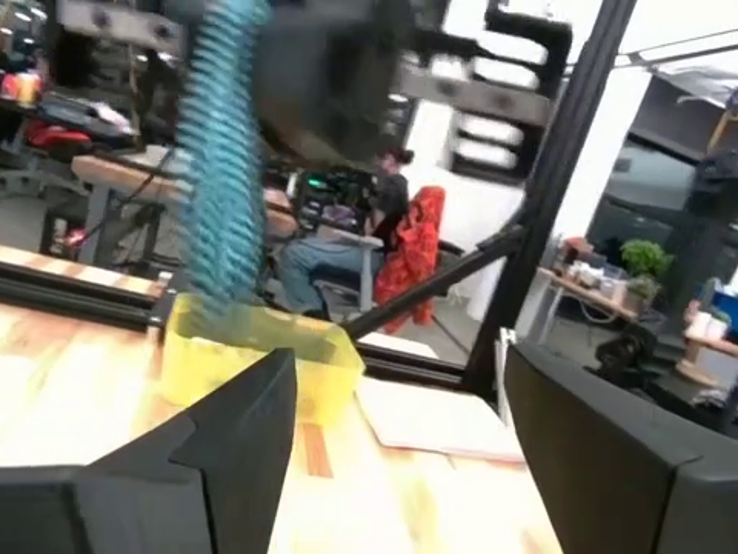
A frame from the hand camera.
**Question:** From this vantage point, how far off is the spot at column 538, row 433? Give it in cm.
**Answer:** About 9.1 cm

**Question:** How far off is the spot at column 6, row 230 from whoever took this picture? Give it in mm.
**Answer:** About 2787 mm

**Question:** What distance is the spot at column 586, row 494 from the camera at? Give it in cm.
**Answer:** About 7.7 cm

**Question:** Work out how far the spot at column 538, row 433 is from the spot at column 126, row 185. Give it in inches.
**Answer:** About 69.8 in

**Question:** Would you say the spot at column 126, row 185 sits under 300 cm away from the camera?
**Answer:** Yes

